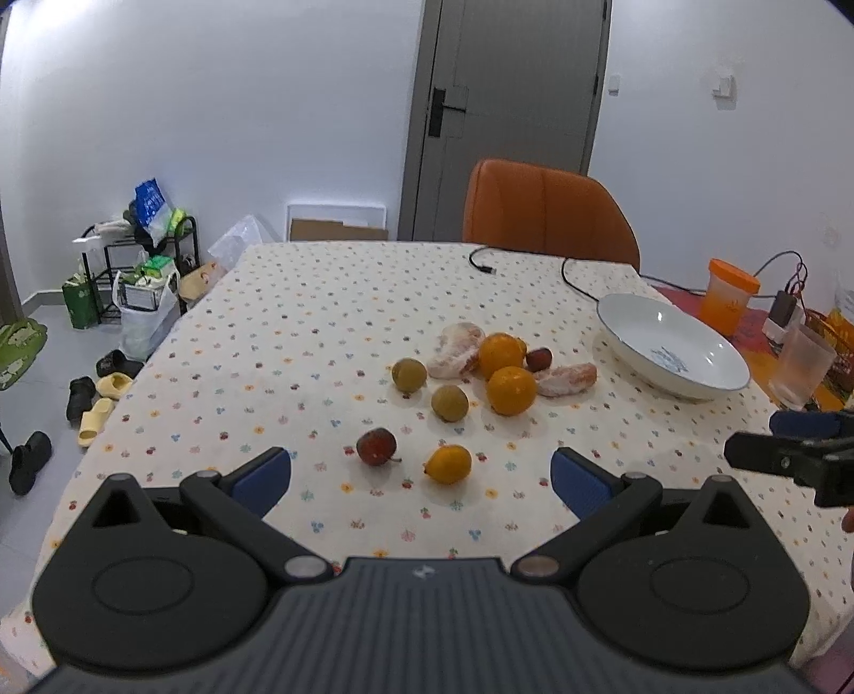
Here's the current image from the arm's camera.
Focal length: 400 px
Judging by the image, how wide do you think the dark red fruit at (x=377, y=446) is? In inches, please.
Around 1 in, I'd say.

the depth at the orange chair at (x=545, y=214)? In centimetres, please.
Depth: 82 cm.

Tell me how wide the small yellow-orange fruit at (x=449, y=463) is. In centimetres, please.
Roughly 3 cm.

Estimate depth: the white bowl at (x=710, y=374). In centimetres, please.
The camera is 39 cm from the white bowl at (x=710, y=374).

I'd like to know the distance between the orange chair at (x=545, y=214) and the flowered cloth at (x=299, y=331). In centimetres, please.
Roughly 66 cm in a straight line.

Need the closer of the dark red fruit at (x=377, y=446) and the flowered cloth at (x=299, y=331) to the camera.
Pretty sure it's the dark red fruit.

